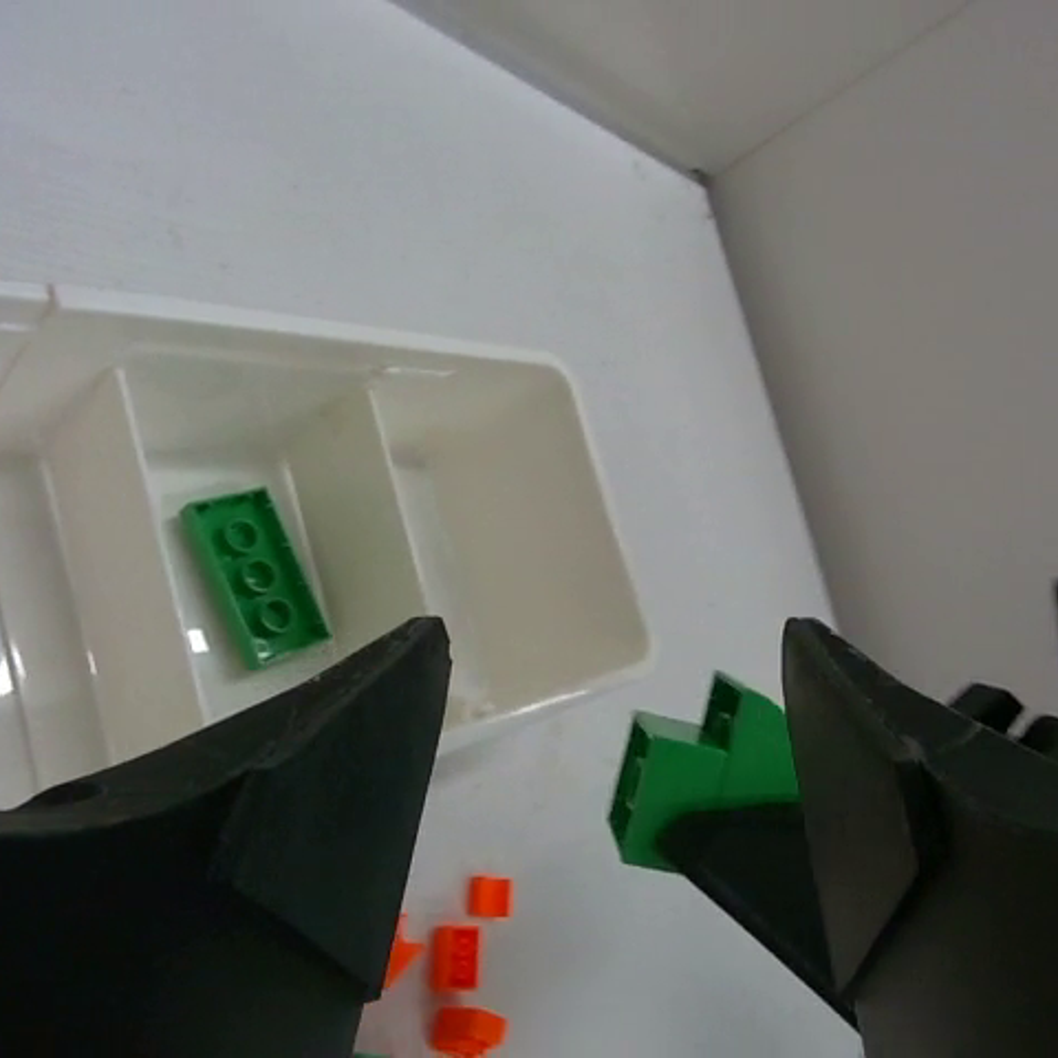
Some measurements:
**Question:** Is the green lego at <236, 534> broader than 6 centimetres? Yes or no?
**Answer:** No.

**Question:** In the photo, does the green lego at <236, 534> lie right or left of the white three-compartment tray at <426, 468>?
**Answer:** Left.

